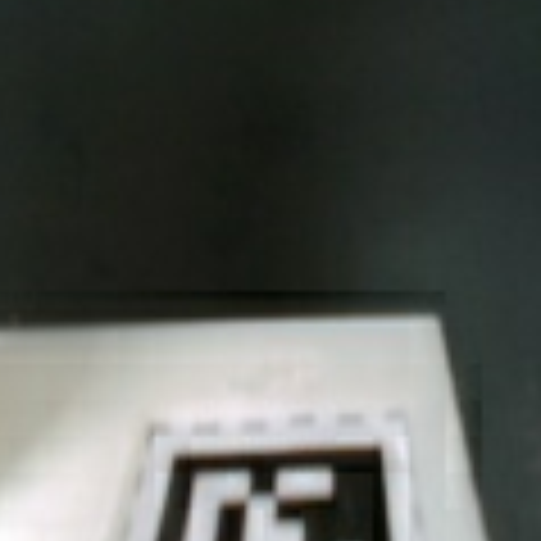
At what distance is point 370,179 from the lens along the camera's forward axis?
0.430 feet

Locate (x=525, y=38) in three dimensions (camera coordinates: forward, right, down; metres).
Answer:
(0.123, 0.045, -0.023)

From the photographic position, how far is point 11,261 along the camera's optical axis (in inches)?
5.49

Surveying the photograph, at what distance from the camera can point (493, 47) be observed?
124mm

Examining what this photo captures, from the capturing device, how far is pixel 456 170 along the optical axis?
0.129 metres

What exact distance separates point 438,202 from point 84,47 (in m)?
0.065

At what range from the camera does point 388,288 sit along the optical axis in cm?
13.6

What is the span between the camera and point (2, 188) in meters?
0.136

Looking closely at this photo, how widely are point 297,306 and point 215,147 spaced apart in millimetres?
23

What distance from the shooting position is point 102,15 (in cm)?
12.8

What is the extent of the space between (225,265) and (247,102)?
0.019m

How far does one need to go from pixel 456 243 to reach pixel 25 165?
0.079 metres

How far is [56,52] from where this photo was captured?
0.426ft

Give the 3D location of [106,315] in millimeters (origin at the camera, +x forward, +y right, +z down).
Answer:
(141, -31, 5)

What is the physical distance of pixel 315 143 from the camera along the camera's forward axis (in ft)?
0.427

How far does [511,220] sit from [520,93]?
1.4cm

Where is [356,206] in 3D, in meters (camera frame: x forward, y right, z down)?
(0.132, 0.016, -0.007)
